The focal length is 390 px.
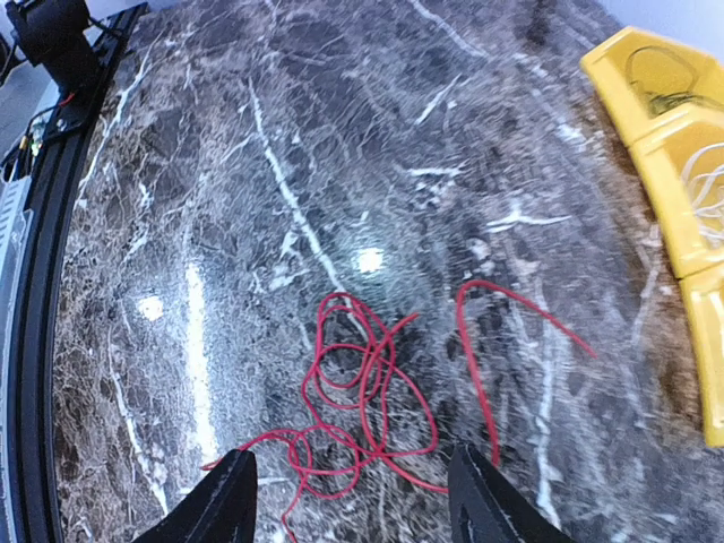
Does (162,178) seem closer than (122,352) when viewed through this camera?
No

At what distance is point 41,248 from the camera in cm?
27.7

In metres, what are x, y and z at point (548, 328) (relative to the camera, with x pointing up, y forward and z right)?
(-0.037, 0.229, 0.128)

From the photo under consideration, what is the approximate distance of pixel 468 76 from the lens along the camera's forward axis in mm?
329

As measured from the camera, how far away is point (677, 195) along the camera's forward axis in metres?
0.22

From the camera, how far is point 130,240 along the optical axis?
10.73 inches

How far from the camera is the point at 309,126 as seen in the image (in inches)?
12.14

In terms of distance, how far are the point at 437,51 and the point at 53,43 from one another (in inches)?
16.11

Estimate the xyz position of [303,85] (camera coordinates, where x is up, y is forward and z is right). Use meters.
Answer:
(0.174, 0.332, -0.045)

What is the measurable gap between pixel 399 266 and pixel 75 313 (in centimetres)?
25.0

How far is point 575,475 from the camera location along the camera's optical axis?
0.19m

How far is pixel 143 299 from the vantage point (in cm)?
25.1

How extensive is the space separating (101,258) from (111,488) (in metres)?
0.18

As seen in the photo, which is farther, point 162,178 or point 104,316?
point 162,178

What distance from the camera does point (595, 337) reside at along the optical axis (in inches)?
8.79

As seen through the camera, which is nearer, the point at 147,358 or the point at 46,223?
the point at 147,358

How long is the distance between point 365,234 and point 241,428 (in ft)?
0.49

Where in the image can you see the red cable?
(364, 390)
